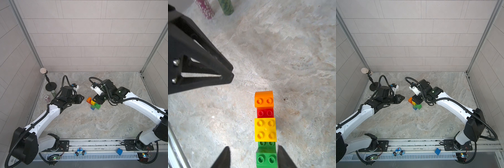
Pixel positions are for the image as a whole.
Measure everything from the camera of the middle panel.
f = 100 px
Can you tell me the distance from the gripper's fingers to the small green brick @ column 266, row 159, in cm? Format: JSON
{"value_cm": 7.5}
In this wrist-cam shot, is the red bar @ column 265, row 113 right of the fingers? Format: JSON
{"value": true}
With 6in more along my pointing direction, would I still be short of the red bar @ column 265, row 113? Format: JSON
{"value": false}
